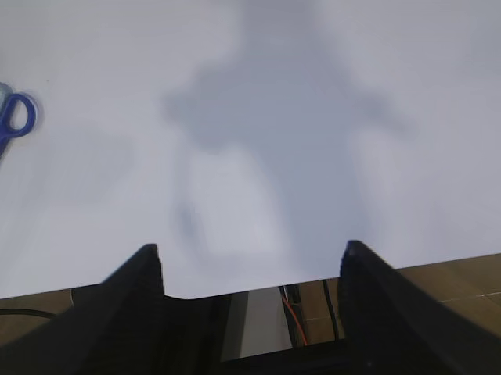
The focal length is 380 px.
The side offset from the fingertips to the scissors works out to 0.18 meters left.
The forward offset of the scissors from the gripper's fingertips along the gripper's axis is 0.21 meters.
